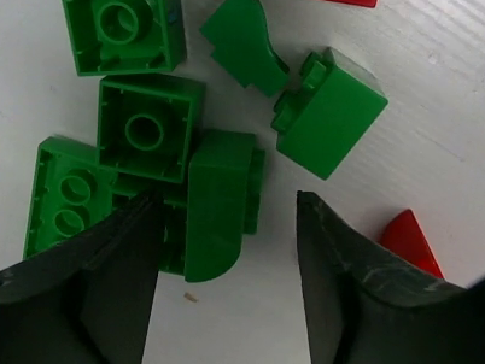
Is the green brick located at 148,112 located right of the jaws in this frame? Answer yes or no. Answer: No
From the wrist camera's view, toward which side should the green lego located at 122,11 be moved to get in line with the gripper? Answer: Right
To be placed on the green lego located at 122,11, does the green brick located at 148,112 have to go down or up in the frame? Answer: Up
